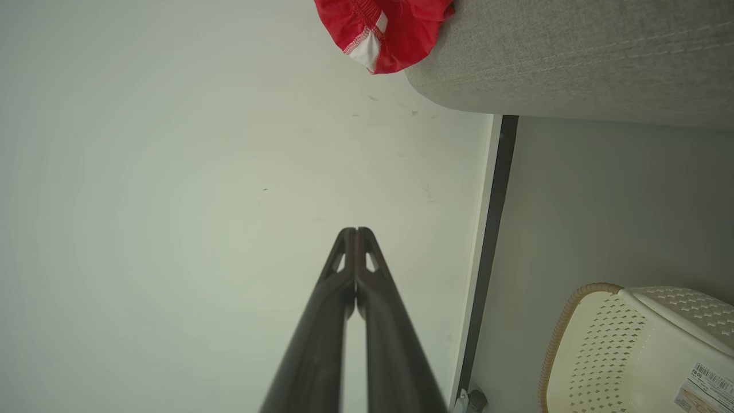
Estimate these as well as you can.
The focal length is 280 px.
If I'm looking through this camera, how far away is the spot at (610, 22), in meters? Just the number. 0.123
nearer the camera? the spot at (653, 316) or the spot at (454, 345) spot at (653, 316)
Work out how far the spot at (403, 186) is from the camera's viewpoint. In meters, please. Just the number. 0.660
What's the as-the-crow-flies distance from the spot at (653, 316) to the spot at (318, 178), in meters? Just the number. 0.578
